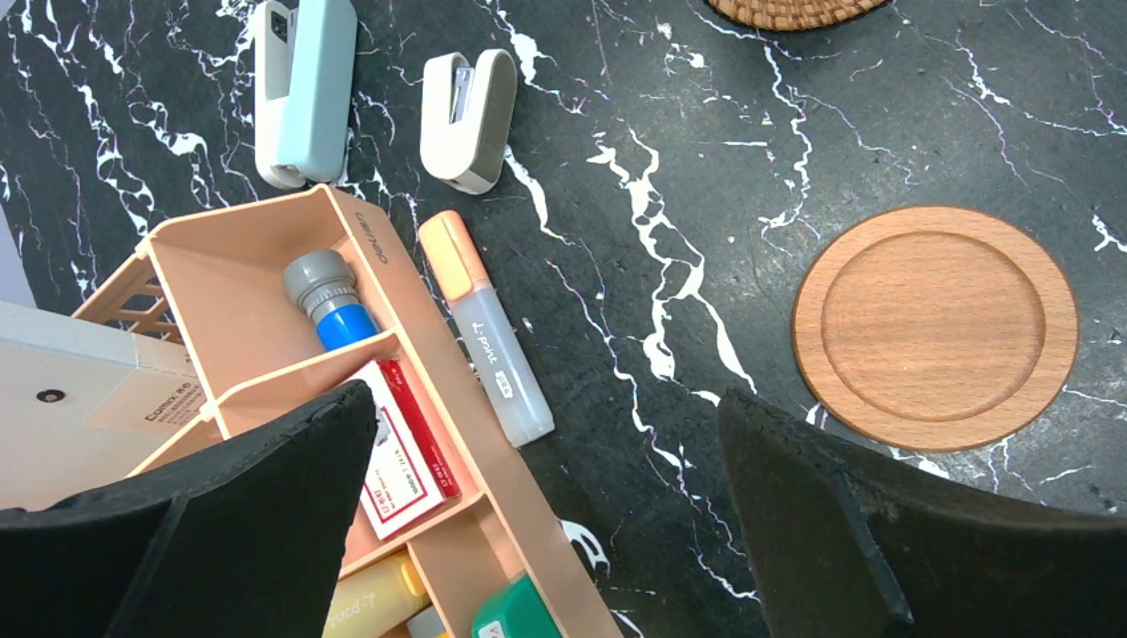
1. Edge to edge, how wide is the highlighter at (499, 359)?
About 2.2 centimetres
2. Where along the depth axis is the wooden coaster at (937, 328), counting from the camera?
About 20.6 centimetres
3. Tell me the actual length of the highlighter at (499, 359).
About 11.4 centimetres
